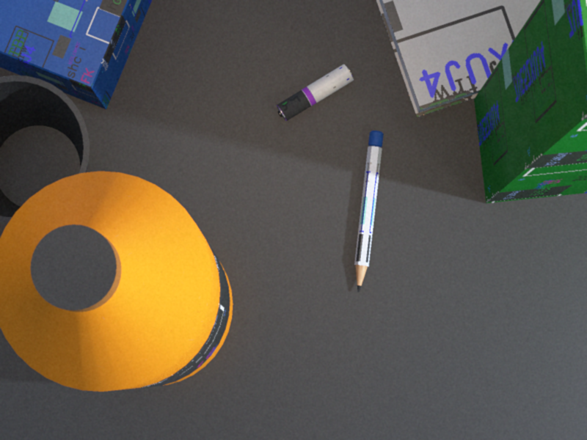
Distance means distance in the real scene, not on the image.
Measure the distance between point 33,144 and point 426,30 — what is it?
0.224 m

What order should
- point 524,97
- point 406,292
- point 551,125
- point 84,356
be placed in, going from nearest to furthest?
point 84,356
point 551,125
point 524,97
point 406,292

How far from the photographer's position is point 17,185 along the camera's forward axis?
851 mm

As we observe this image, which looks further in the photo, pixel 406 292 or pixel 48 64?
pixel 406 292

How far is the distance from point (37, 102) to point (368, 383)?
0.234m

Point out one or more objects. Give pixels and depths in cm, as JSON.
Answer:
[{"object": "battery", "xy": [315, 92], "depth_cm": 85.0}, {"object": "pencil", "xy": [368, 204], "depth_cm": 84.7}]

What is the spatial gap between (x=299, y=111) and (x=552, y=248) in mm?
159

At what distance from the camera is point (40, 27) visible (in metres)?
0.798

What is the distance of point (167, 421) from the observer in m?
0.843

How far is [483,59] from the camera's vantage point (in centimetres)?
83.7

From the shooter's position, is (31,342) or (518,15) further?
(518,15)

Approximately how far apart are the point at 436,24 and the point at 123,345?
32.7cm

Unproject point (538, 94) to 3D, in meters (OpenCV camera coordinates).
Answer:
(0.104, -0.053, 0.657)

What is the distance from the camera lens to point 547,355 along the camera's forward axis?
84.6cm

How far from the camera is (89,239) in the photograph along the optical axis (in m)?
0.540

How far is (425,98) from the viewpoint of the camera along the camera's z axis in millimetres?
834

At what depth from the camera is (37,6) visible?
799 mm

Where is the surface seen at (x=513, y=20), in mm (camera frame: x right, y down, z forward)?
(119, -108, 839)
